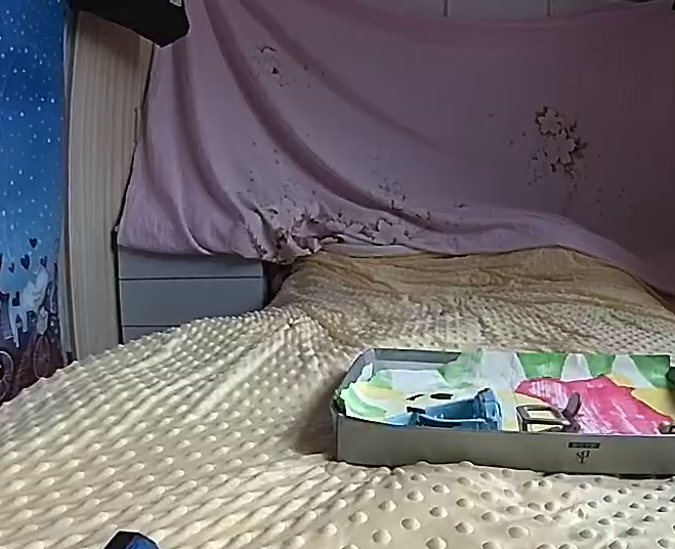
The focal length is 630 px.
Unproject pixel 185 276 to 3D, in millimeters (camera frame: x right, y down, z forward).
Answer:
(-402, -2, 1645)

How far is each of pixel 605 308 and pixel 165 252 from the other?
1.095 meters

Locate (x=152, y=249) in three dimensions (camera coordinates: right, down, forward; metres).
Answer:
(-0.496, -0.075, 1.640)

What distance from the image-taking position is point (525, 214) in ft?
5.372

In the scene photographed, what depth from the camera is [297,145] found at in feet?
5.889

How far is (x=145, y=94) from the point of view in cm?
179.3

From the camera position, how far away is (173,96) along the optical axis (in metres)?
1.790

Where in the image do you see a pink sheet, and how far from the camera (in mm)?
[418, 137], 1894 mm

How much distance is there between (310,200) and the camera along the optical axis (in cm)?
170.8

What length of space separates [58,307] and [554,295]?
1084 mm

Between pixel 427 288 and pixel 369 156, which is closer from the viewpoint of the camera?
pixel 427 288

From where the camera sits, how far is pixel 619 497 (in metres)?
0.382

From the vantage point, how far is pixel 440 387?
642 millimetres

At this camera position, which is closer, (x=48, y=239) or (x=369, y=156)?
(x=48, y=239)

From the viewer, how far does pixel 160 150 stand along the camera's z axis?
68.29 inches

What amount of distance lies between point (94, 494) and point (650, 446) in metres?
0.390

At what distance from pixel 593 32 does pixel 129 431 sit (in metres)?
1.955

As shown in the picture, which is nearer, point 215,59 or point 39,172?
point 39,172

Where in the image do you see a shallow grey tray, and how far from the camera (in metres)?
(643, 457), 0.412 metres
